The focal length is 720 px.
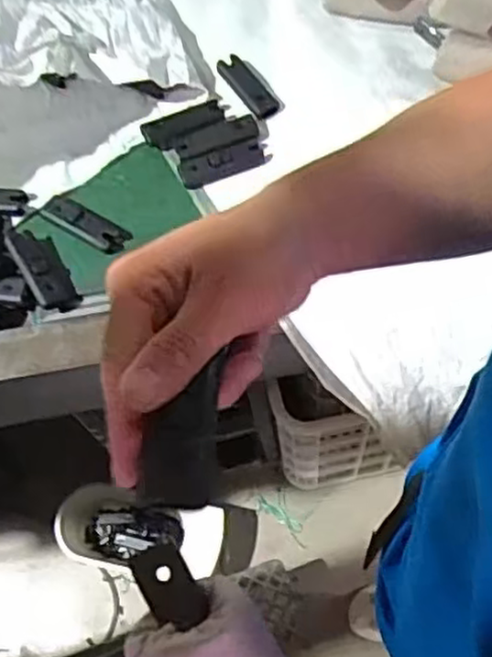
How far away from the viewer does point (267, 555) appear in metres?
1.330

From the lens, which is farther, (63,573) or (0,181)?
(63,573)

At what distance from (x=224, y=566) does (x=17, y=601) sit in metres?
0.406

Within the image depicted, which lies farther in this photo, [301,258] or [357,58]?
[357,58]

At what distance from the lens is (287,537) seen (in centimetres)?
136.0

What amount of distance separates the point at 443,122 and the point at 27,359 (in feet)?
1.286

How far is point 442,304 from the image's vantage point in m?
0.567

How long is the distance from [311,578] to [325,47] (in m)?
0.963

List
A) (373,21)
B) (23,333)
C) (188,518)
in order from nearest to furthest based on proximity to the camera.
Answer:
(23,333), (373,21), (188,518)

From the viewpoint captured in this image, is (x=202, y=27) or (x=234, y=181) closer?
(x=234, y=181)

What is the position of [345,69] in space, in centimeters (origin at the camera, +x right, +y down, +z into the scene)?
(10.2, -26.0, 74.4)

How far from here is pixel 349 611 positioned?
51.17 inches

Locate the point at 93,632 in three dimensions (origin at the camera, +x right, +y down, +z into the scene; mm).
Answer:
(-283, 567, 1310)

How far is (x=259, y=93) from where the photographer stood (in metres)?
0.723

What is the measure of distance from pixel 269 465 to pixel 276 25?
87.1cm

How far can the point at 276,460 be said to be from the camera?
1.420 m

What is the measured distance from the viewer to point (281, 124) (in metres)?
0.717

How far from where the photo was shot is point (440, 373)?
1.944ft

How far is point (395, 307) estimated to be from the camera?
0.571m

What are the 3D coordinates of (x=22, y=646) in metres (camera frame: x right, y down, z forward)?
(-0.412, 0.587, 1.303)

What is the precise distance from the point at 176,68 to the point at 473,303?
14.63 inches

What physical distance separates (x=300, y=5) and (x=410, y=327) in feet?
1.375

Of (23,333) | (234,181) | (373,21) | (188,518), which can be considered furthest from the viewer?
(188,518)
